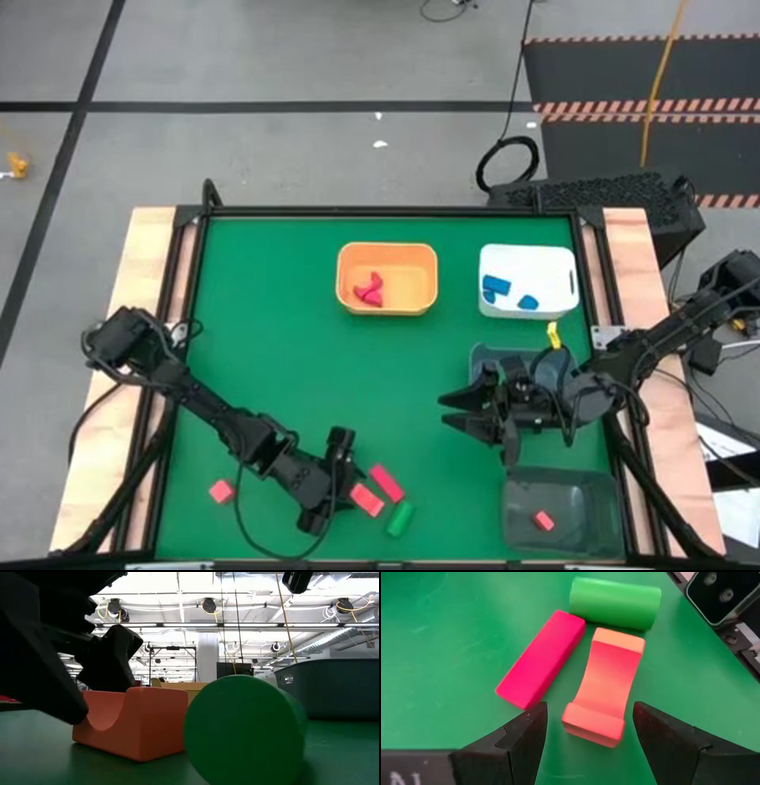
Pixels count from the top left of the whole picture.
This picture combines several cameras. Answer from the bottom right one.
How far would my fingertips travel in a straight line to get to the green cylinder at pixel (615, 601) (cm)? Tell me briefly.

Around 7.5 centimeters to the green cylinder at pixel (615, 601).

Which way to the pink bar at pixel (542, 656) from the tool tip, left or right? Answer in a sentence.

I'd say left.

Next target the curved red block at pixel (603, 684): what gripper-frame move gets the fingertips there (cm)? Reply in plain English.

Roughly 0.8 centimeters to the right, 1.6 centimeters up and 0.5 centimeters forward.

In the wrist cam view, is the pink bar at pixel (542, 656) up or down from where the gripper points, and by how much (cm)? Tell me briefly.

Estimate: 2.7 centimeters up.

